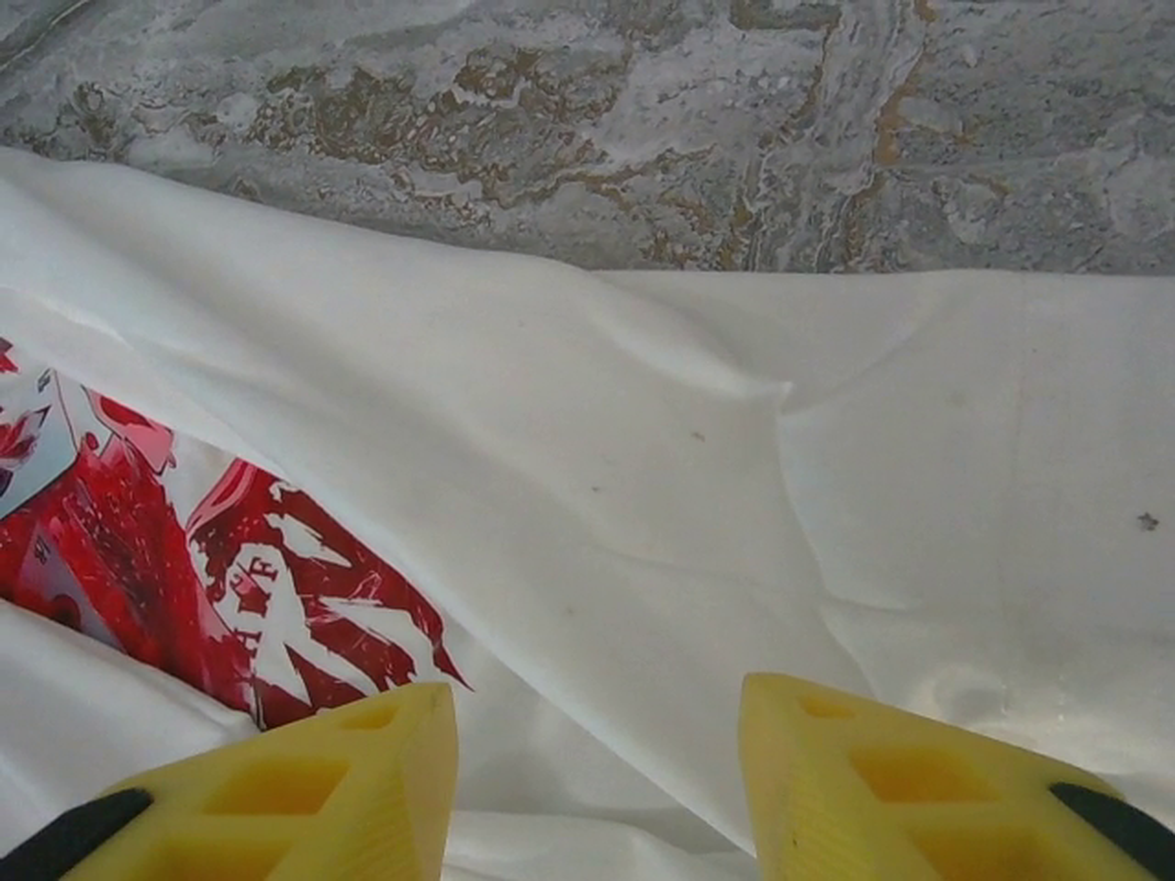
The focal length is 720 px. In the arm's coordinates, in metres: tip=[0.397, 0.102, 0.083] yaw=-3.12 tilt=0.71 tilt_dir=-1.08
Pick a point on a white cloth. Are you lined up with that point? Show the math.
White cloth: pixel (667, 485)
Where the gripper would land, going straight down: (703, 657)
Error right in the image: about -0.007 m
Error up in the image: about 0.036 m
Image right, in the arm's axes = (cos(yaw), sin(yaw)) = (cos(-3.12), sin(-3.12)) = (-1.000, -0.022)
Image up, in the arm's axes = (-sin(yaw), cos(yaw)) = (0.022, -1.000)
Move = error right * image right + error up * image up = -0.007 * (-1.000, -0.022) + 0.036 * (0.022, -1.000) = (0.008, -0.036) m
Target = tip + move = (0.397, 0.102) + (0.008, -0.036) = (0.405, 0.066) m
Distance to move = sqrt(0.008^2 + (-0.036)^2) = 0.037 m
Lined up (within 0.02 m)? 0.037 >= 0.02, so no
